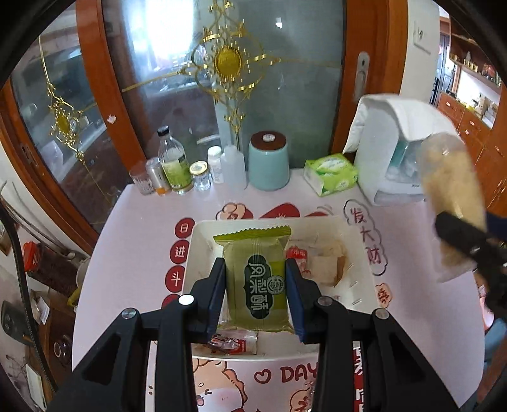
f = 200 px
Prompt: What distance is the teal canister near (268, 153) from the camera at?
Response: Estimated at 44.3cm.

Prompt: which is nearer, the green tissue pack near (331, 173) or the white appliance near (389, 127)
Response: That would be the white appliance.

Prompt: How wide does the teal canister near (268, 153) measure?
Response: 10.1cm, roughly.

